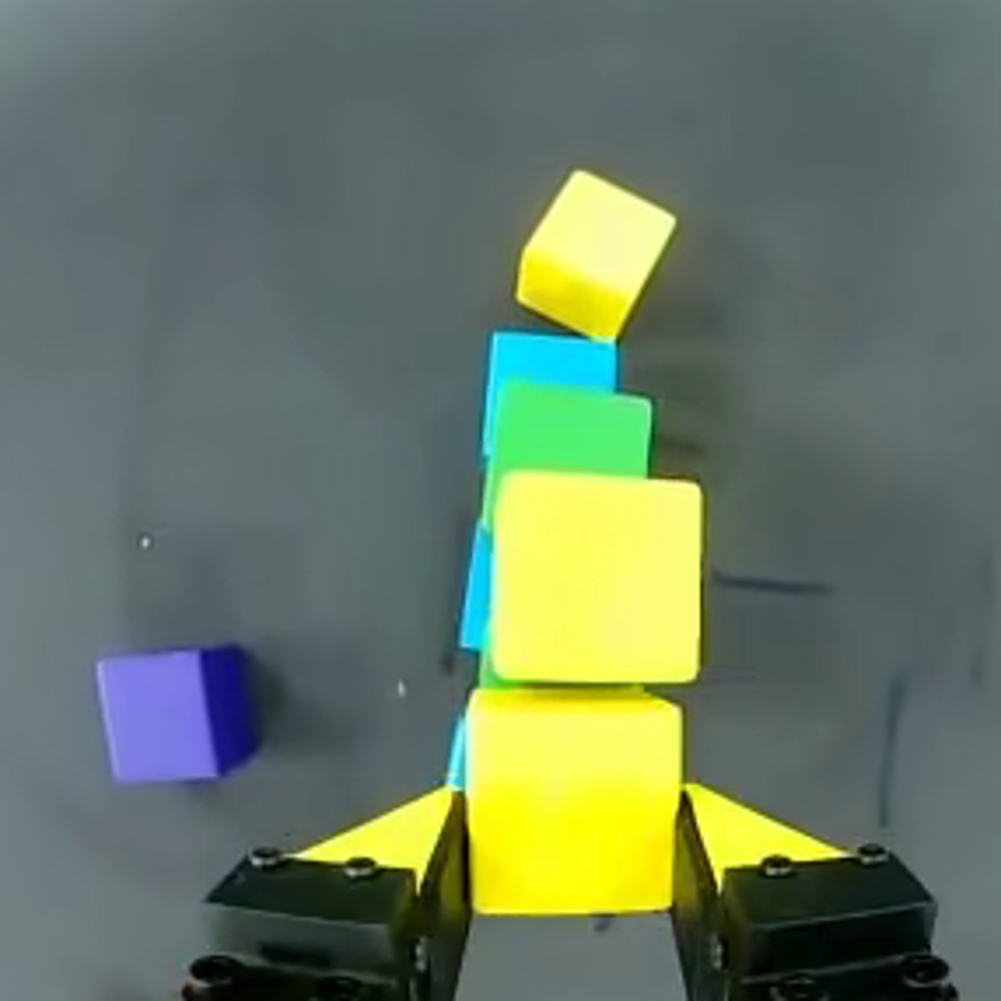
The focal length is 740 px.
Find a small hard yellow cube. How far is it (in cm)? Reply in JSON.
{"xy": [568, 764], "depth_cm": 10.1}
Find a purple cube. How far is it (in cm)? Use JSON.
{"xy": [173, 708], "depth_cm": 14.6}
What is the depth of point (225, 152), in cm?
19.3
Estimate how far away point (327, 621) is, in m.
0.18
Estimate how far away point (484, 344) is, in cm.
19.8
